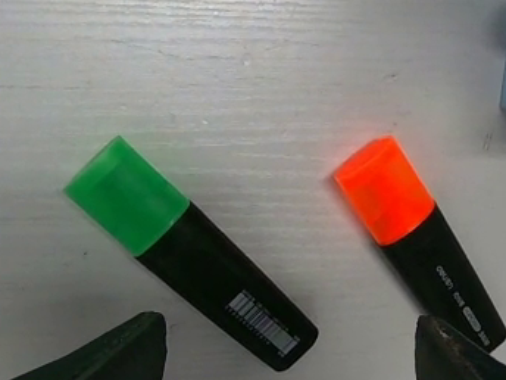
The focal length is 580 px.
Q1. How wide is the green-capped highlighter located at [118, 189] where the fingers would close on it (centimetres)?
A1. 2.5

Q2. Please give distance of the orange-capped highlighter located at [386, 193] from the green-capped highlighter located at [118, 189]. I need it in centimetres.
A2. 9.2

Q3. The green-capped highlighter located at [118, 189] length (centimetres)?
A3. 10.3

Q4. how far away is the orange-capped highlighter located at [386, 193] from the camera in this shot
I need it in centimetres.
A4. 20.9

